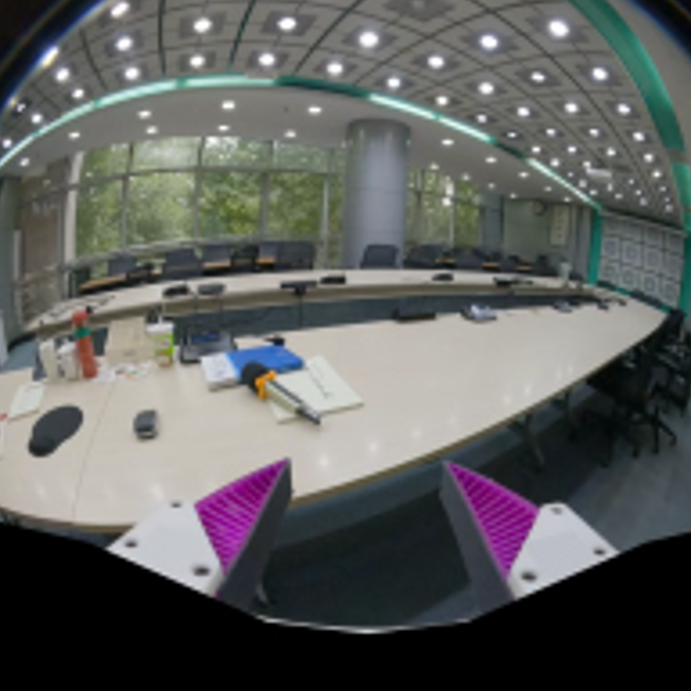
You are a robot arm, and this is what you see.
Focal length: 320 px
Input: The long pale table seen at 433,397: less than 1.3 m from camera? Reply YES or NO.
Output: YES
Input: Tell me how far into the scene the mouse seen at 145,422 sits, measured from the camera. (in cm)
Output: 58.2 cm
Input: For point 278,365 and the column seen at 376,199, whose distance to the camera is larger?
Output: the column seen at 376,199
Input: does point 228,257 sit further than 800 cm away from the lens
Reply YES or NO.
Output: NO
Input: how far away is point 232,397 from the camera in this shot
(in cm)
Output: 76.9 cm
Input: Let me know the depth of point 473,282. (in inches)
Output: 114.8 in
